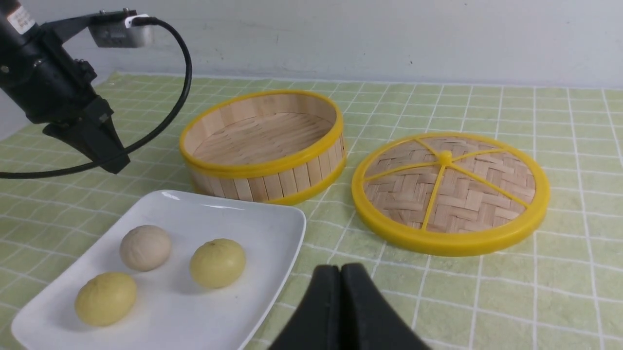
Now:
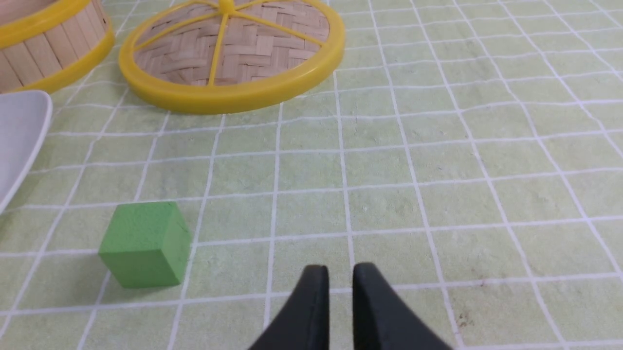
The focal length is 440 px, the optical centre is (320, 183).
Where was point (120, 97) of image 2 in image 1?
[349, 219]
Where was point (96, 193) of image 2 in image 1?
hidden
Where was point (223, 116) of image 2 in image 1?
[429, 257]
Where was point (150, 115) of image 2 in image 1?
[371, 242]
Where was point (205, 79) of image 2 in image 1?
[419, 223]
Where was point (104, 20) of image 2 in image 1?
[343, 147]
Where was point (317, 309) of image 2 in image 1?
on the gripper
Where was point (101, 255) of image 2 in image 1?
out of view
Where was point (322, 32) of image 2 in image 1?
[528, 192]
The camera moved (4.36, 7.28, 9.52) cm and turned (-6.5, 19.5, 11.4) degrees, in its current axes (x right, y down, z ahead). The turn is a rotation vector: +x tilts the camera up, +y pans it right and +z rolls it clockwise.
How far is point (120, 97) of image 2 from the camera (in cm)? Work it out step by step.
Same point in image 1: (349, 219)
Lens distortion: small
With the camera's turn undone = (349, 219) rotated by (6.5, -19.5, -11.4) degrees = (199, 178)
Shift in y = 178 - 97 = 81 px
Pixels from centre = 178 - 183 = -5 px
Depth = (focal length · move down - pixels from centre · move ahead) / shift = (440 · 7.28 - (-5) · 9.52) / 81 = (3203.2 - (-47.6)) / 81 = 3250.8 / 81 = 40.1 cm
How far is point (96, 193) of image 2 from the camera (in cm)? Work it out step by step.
Same point in image 1: hidden, so can't triangulate
Depth ≈ 31.3 cm
